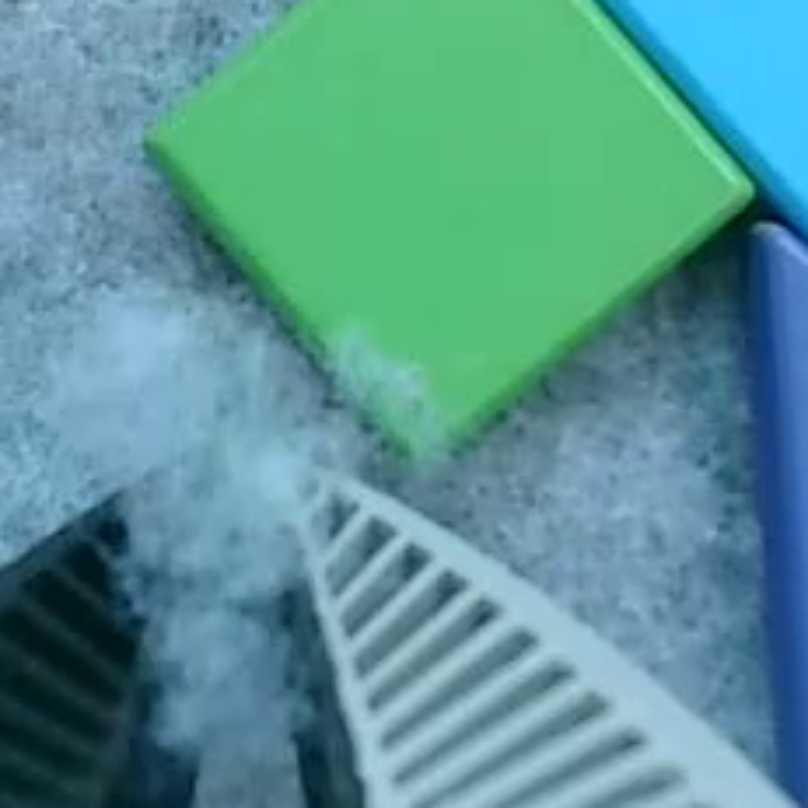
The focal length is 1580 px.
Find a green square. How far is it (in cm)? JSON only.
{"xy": [445, 162], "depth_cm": 12.1}
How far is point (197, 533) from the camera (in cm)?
11.7
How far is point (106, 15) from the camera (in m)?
0.13
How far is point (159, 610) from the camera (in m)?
0.11
